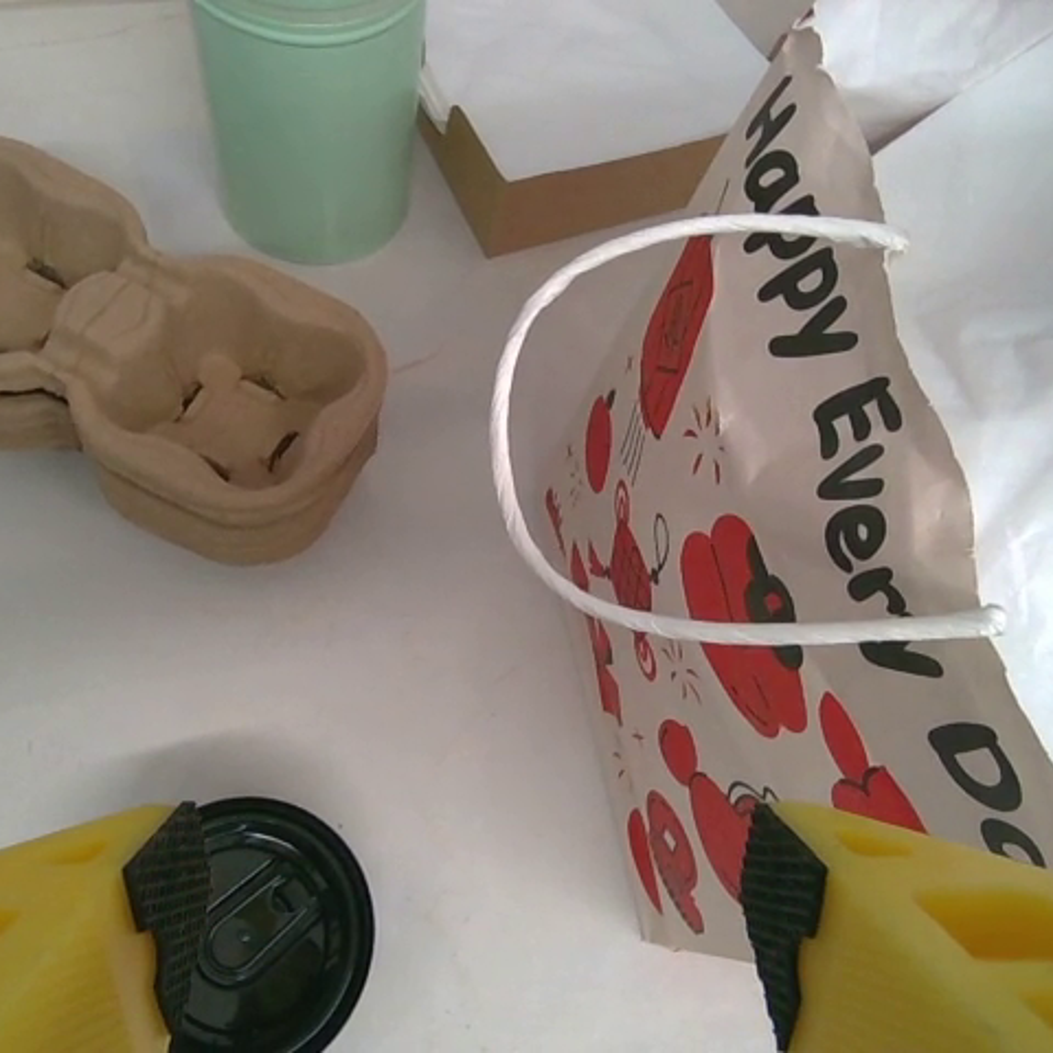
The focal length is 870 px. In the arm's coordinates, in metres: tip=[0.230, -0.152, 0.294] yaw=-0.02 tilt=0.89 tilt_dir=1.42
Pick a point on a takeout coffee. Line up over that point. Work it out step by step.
Takeout coffee: at (264, 942)
Spot straight below the gripper: (372, 900)
Offset right in the picture ≈ -0.039 m
Offset up in the picture ≈ -0.015 m
Picture right, in the arm's axes = (cos(yaw), sin(yaw)) = (cos(-0.02), sin(-0.02)) = (1.000, -0.020)
Picture up, in the arm's axes = (-sin(yaw), cos(yaw)) = (0.020, 1.000)
Move = offset right * picture right + offset up * picture up = -0.039 * (1.000, -0.020) + (-0.015) * (0.020, 1.000) = (-0.039, -0.014) m
Target = tip + move = (0.230, -0.152) + (-0.039, -0.014) = (0.191, -0.166) m
Length of the move = sqrt((-0.039)^2 + (-0.014)^2) = 0.041 m
Already lined up (within 0.02 m)? 0.041 >= 0.02, so no
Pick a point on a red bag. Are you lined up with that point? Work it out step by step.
Red bag: at (786, 551)
Spot straight below the gripper: (372, 900)
Offset right in the picture ≈ 0.079 m
Offset up in the picture ≈ 0.064 m
Picture right, in the arm's axes = (cos(yaw), sin(yaw)) = (cos(-0.02), sin(-0.02)) = (1.000, -0.020)
Picture up, in the arm's axes = (-sin(yaw), cos(yaw)) = (0.020, 1.000)
Move = offset right * picture right + offset up * picture up = 0.079 * (1.000, -0.020) + 0.064 * (0.020, 1.000) = (0.080, 0.062) m
Target = tip + move = (0.230, -0.152) + (0.080, 0.062) = (0.310, -0.090) m
Length of the move = sqrt(0.080^2 + 0.062^2) = 0.101 m
Lined up (within 0.02 m)? 0.101 >= 0.02, so no
